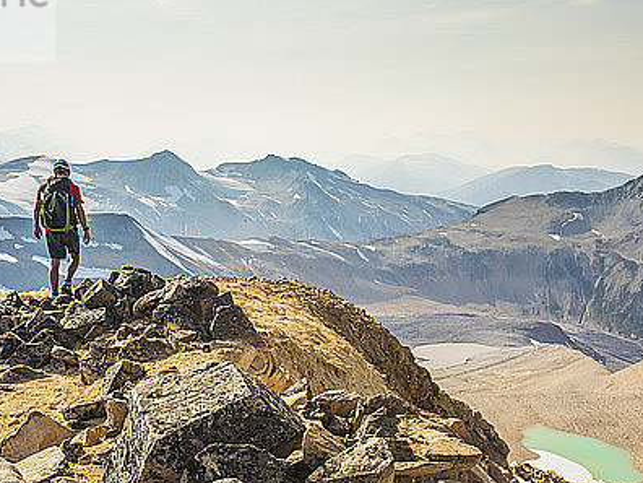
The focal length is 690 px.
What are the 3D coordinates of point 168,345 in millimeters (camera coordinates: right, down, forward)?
(-2144, 1454, 9446)

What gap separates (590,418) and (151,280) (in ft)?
183

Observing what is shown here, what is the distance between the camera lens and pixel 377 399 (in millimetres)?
6864

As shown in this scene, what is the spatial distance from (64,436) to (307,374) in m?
5.30

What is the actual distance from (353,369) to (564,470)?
41.3 metres

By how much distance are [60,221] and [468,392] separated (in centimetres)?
6500

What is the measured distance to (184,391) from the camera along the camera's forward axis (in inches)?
207

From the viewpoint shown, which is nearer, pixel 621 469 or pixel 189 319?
pixel 189 319

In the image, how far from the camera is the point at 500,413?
61040 mm

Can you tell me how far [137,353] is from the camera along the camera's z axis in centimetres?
910

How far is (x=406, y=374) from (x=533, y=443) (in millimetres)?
43213

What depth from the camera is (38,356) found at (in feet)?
30.8

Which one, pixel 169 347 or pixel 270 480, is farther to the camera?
pixel 169 347

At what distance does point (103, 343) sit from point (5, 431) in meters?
2.59

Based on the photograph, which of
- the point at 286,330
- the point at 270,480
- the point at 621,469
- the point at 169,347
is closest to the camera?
the point at 270,480

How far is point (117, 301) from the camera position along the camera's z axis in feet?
37.0

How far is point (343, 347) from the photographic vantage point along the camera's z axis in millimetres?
13185

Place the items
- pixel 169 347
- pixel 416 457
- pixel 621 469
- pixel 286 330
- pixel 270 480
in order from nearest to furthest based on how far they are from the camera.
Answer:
pixel 270 480 → pixel 416 457 → pixel 169 347 → pixel 286 330 → pixel 621 469

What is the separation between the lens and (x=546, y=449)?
53047 mm

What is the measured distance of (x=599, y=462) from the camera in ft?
167

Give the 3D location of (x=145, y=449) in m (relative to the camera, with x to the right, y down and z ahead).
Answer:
(-1.24, 1.47, 4.73)

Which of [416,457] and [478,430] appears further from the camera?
[478,430]

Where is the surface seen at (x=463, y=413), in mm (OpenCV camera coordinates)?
(3353, 4080, 16176)
